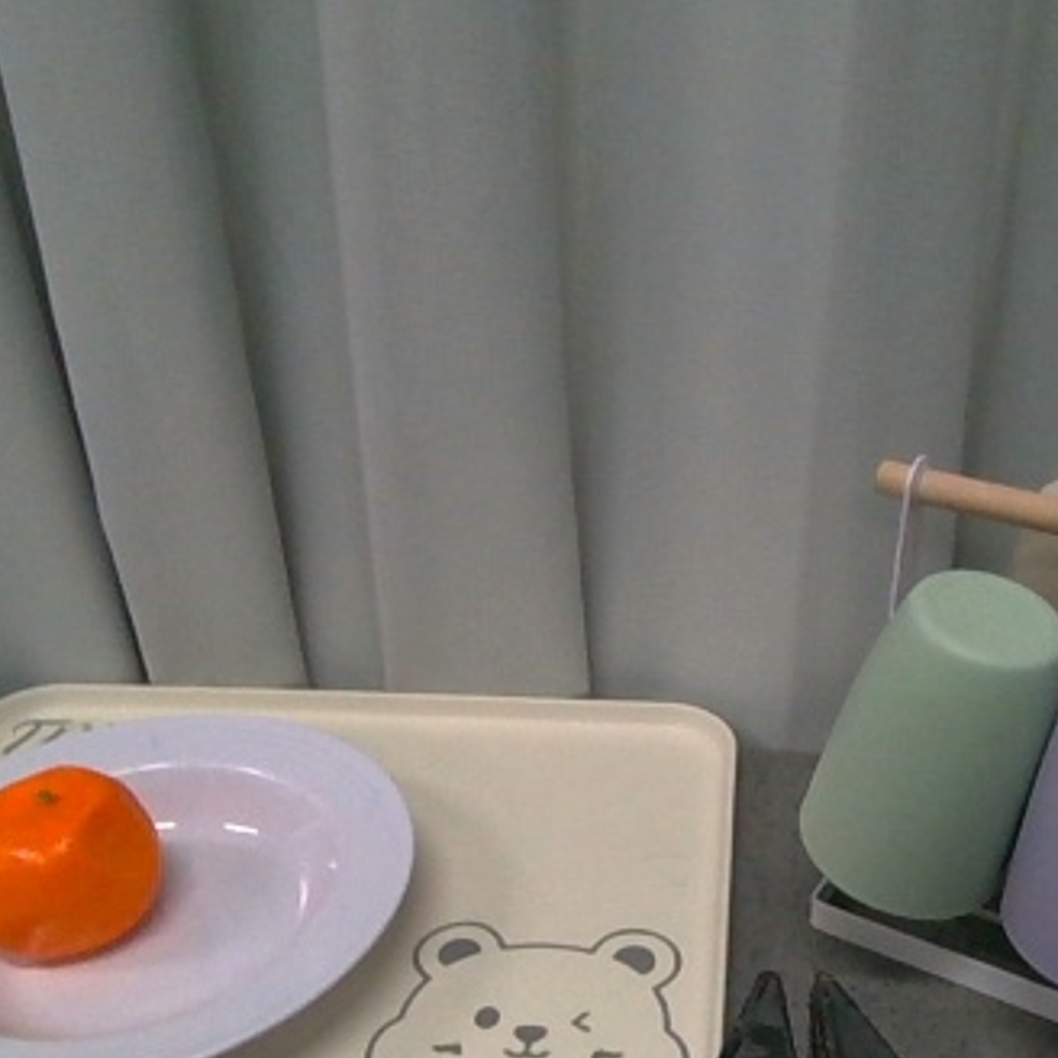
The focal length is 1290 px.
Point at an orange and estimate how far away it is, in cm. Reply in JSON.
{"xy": [56, 856], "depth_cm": 47.8}
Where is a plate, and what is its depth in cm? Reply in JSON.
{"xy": [285, 824], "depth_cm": 56.4}
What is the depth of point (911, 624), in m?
0.42
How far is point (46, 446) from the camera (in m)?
0.59
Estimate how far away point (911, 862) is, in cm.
44.4
